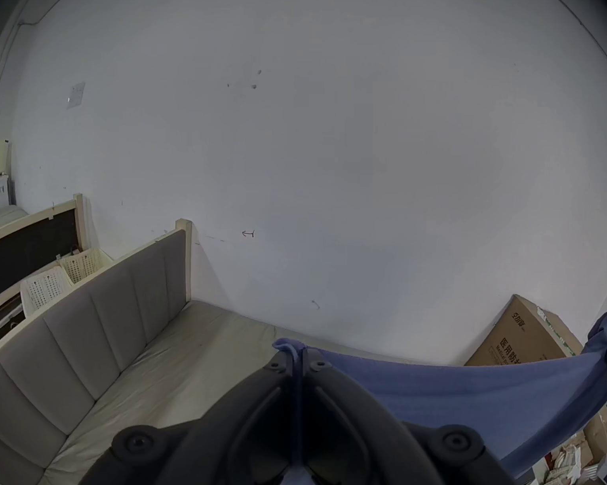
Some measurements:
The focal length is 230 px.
**What's the range from the camera to point x=195, y=277 in metres? Return JSON.**
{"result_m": 0.946}

**How far is point x=411, y=304 from where the picture was taken in metres? Return JSON.**
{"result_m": 0.841}

**What distance separates point x=404, y=185 from the camera in metres? Return JSON.**
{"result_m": 0.706}

